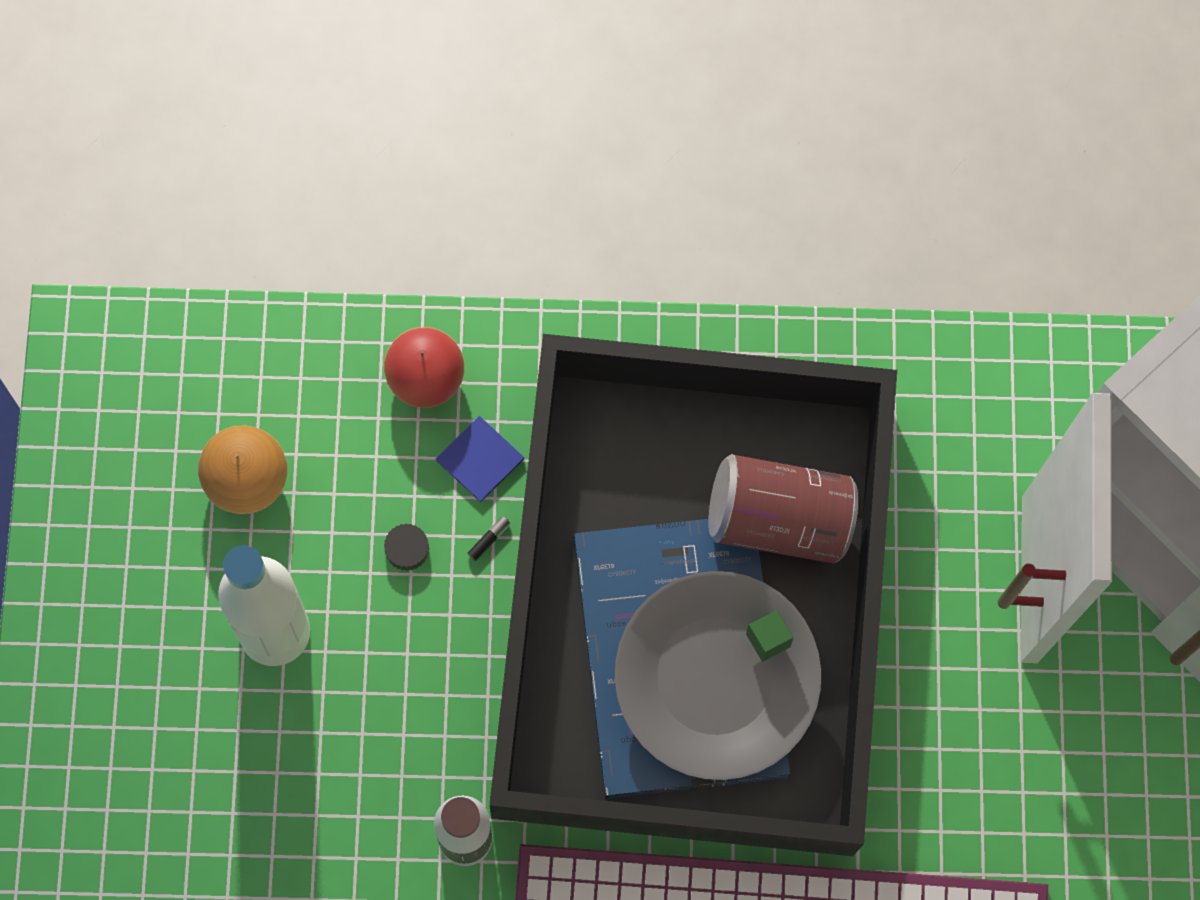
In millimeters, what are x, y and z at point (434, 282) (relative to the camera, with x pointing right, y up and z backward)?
(-195, 198, -2974)

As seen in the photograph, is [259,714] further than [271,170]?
No

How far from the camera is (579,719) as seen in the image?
2.102 metres

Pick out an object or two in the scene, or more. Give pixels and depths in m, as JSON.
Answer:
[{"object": "plate", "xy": [715, 677], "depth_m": 2.081}, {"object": "cap", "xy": [406, 547], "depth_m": 2.129}]

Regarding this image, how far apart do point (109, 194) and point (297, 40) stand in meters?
0.297

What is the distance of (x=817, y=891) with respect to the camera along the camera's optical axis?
80.78 inches

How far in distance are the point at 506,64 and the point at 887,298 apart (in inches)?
21.36

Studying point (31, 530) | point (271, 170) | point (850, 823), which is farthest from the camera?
point (271, 170)

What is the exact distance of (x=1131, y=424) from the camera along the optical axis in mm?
2025

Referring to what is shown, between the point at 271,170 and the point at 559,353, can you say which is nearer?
the point at 559,353

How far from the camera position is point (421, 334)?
7.014ft

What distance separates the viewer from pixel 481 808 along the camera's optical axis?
6.507 ft

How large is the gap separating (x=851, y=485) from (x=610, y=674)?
0.254 m

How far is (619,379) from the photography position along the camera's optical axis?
85.76 inches

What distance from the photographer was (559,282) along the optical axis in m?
2.978

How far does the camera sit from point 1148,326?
221.6 centimetres

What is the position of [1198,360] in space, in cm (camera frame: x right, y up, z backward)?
(45.0, 6.7, -189.4)

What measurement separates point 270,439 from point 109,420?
6.20 inches
